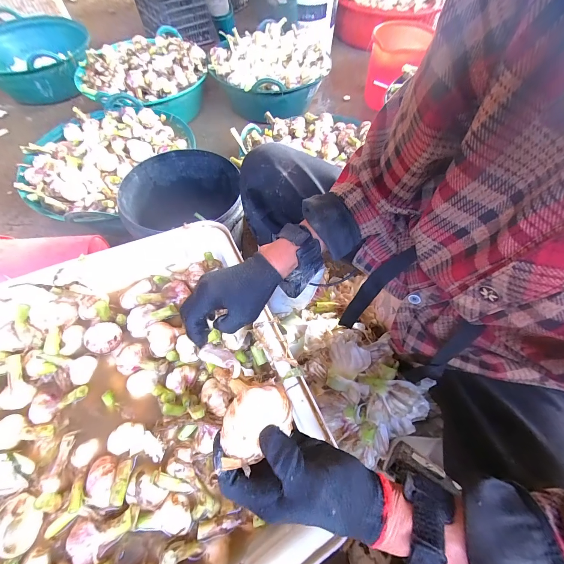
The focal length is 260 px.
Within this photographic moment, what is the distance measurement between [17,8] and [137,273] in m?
2.00

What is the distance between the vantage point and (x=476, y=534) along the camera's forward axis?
0.608 ft

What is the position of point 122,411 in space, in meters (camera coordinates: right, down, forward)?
(-0.249, 0.202, 0.410)

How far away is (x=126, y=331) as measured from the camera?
18.35 inches

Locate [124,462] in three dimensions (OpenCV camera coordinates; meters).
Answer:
(-0.219, 0.251, 0.365)

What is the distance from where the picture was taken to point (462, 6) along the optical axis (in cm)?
16.7

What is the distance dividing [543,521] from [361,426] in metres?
0.34

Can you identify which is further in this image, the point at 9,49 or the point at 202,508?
the point at 9,49

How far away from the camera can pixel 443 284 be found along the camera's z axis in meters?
0.27

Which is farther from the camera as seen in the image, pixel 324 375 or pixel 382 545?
pixel 324 375

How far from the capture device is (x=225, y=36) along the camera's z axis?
1220 mm

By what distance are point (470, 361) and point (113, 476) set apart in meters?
0.50

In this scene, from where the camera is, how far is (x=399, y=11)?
4.484 feet

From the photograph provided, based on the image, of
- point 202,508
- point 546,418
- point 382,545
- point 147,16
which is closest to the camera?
point 382,545

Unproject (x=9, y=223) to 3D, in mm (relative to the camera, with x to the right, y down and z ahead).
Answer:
(-999, -215, 965)

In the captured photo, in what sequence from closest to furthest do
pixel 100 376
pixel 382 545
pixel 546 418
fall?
pixel 382 545, pixel 546 418, pixel 100 376

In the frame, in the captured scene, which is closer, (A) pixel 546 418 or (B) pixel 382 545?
(B) pixel 382 545

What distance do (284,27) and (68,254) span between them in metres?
1.42

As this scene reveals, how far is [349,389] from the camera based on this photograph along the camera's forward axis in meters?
0.46

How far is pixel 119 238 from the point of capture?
1001mm

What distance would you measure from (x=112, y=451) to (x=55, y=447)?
0.09 m

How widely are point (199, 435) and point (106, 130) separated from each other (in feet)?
3.46

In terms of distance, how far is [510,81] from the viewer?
5.96 inches
